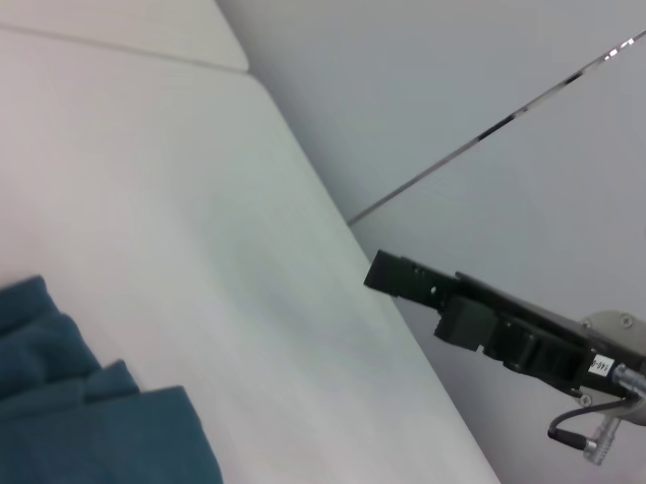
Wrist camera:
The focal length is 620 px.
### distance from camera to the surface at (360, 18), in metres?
0.67 metres

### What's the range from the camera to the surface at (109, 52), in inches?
19 inches

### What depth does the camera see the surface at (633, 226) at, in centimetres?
60 centimetres

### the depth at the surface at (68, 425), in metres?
0.29 metres

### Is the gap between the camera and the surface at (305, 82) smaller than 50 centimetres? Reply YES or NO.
NO

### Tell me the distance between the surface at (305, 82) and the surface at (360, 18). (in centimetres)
9 centimetres

